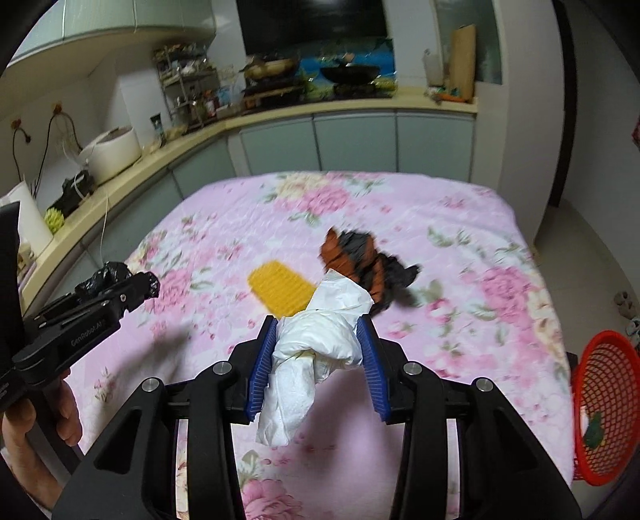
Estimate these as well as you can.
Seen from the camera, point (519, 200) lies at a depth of 0.745 m.
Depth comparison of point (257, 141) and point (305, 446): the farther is point (257, 141).
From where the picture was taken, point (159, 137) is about 0.912 m away.
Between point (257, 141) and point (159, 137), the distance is 0.511 m.
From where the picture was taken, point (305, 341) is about 0.100 m away.
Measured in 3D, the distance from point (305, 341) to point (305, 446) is 0.110 m.
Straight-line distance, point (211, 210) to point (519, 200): 1.098 m.
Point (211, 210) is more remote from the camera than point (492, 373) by 0.272 m.
